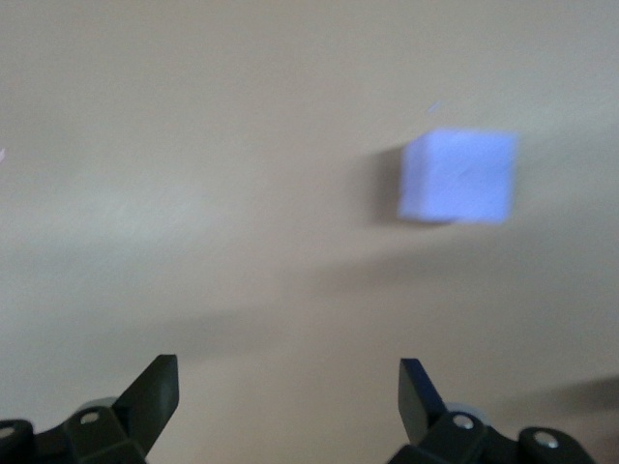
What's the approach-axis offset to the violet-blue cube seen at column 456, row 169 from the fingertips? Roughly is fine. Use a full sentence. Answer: The along-axis distance from the fingertips to the violet-blue cube seen at column 456, row 169 works out to 10 centimeters.
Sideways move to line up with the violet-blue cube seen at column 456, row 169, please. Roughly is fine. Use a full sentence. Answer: Centering the tool tip on the violet-blue cube seen at column 456, row 169 calls for a sideways translation of 11 centimeters to the right.
